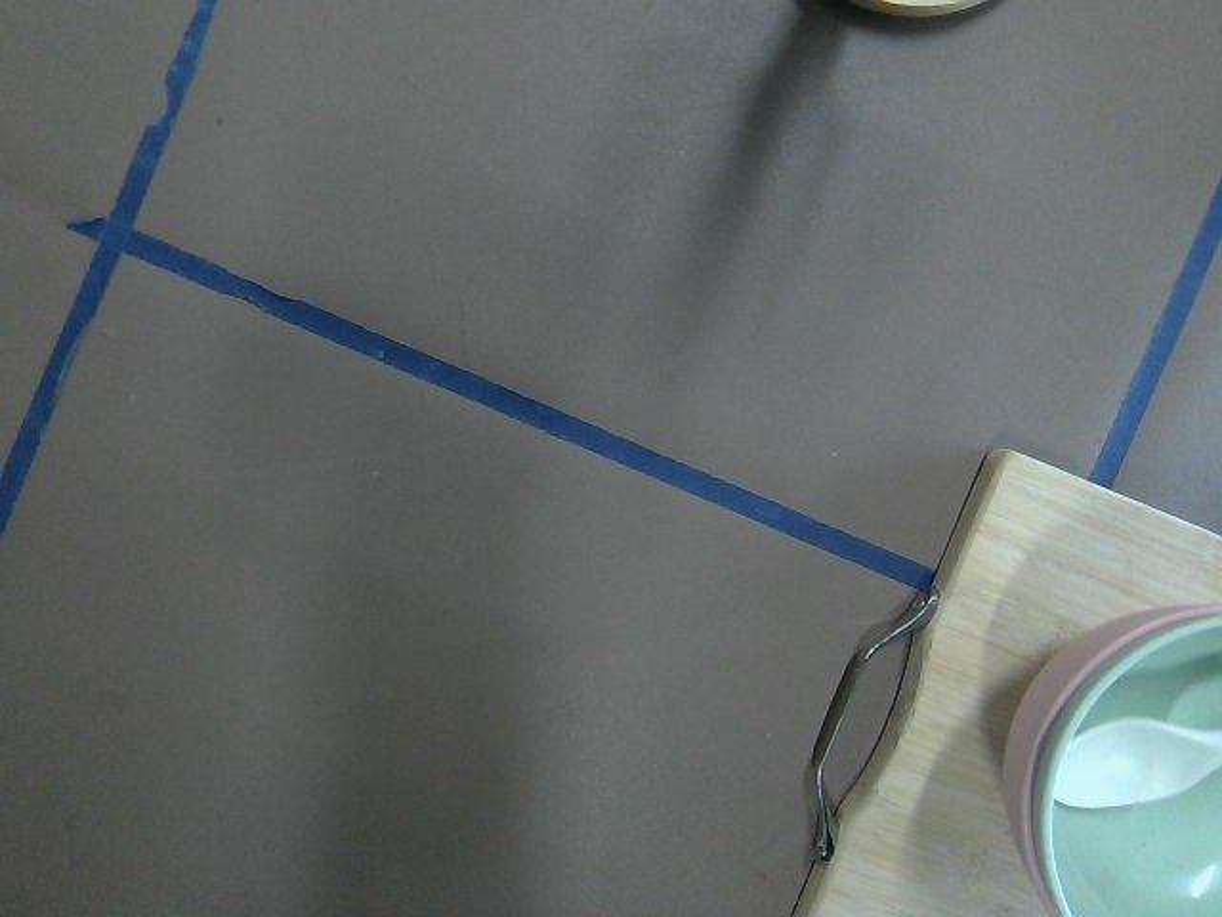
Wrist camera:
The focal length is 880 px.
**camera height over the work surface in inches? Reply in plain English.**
The camera is at 13.9 inches.

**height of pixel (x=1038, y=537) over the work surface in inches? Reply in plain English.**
It's 0.6 inches up.

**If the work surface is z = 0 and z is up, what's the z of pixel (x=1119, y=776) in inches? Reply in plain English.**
It's 1.8 inches up.

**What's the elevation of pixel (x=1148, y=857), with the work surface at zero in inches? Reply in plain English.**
It's 1.5 inches up.

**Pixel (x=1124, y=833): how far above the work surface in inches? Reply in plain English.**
Its height is 1.4 inches.

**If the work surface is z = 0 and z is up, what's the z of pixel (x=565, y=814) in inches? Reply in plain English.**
It's 0.0 inches up.

